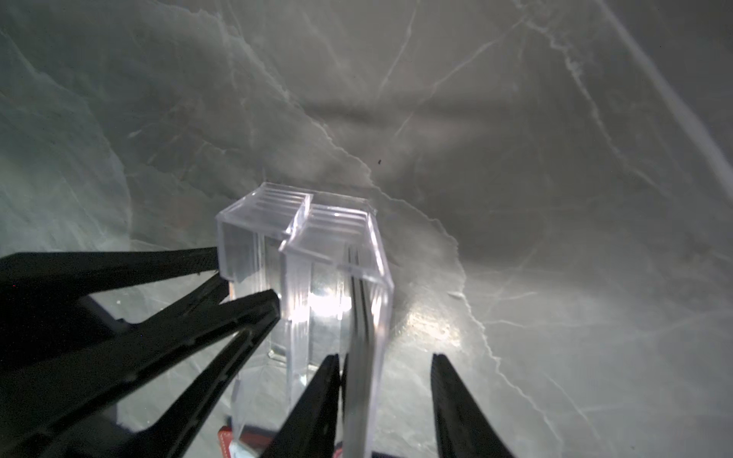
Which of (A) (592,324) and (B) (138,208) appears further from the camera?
(B) (138,208)

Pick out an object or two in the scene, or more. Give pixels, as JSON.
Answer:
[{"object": "clear stand", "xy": [302, 245]}]

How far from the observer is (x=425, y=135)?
11.1cm

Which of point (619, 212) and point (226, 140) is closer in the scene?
point (619, 212)

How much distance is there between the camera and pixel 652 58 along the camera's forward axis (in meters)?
0.089

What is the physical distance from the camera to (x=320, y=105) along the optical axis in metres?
0.118

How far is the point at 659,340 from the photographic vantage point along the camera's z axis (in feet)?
0.362

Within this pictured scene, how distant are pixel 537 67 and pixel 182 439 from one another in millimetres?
181

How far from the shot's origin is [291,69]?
11.7 centimetres

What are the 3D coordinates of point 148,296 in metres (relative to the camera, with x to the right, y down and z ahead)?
(-0.160, 0.048, 0.175)

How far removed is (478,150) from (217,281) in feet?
0.440

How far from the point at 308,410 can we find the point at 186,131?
0.470 ft

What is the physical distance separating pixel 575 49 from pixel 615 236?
0.229 ft

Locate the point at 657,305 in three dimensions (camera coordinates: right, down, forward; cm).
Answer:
(11.4, 3.3, 10.7)

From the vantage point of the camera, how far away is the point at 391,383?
0.484 feet

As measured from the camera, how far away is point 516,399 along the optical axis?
0.436 ft

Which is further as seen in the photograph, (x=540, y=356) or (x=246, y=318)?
(x=540, y=356)

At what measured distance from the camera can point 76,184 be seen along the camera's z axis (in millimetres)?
164
